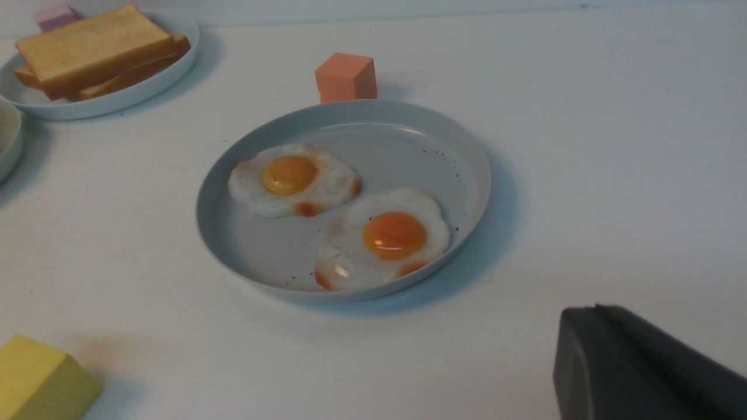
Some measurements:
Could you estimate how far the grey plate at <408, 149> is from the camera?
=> Around 378 millimeters.
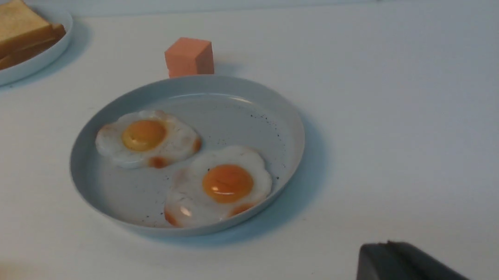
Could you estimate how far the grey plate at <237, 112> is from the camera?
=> Around 379 millimeters.
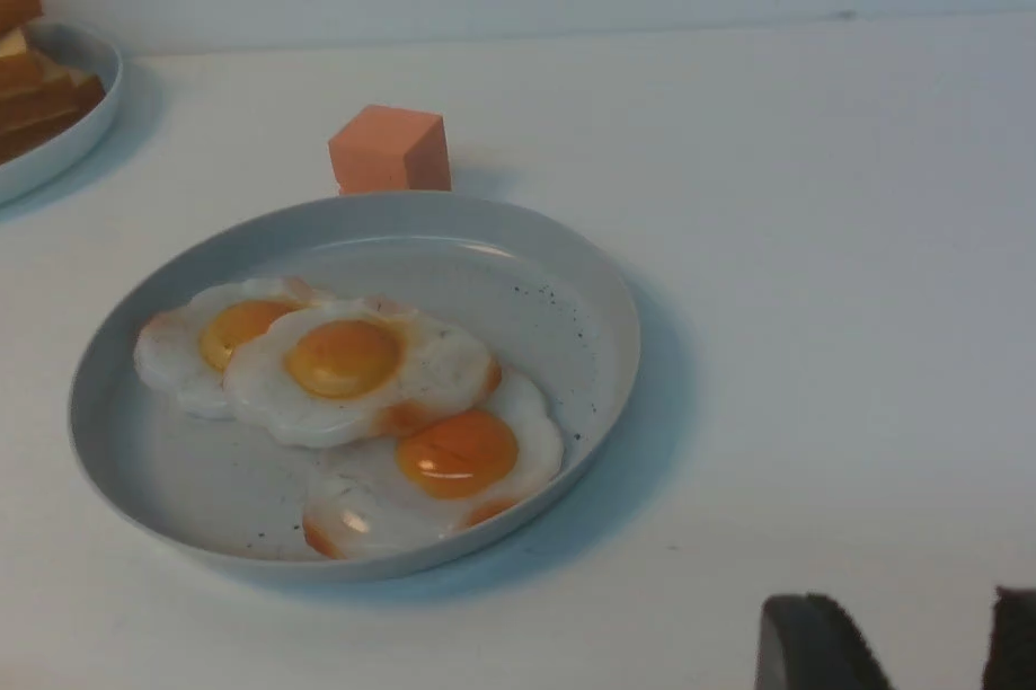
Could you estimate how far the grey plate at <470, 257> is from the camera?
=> Around 392 millimeters.
